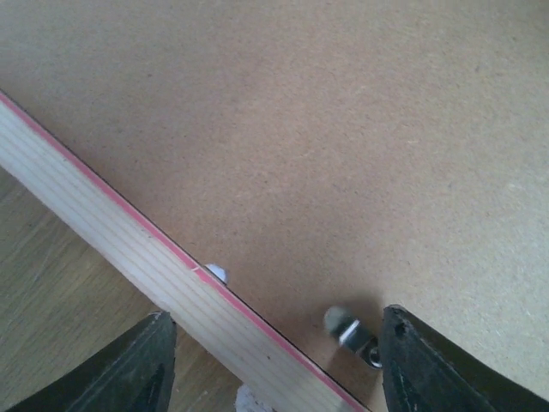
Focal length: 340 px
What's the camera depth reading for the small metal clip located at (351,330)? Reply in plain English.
Close to 4.0 in.
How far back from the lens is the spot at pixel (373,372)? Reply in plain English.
Looks like 4.0 in.
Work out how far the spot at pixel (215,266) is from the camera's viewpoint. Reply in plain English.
It's about 4.2 in away.
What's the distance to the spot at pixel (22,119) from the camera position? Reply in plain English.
Close to 4.0 in.
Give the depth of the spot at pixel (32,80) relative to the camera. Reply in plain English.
4.5 in or so.
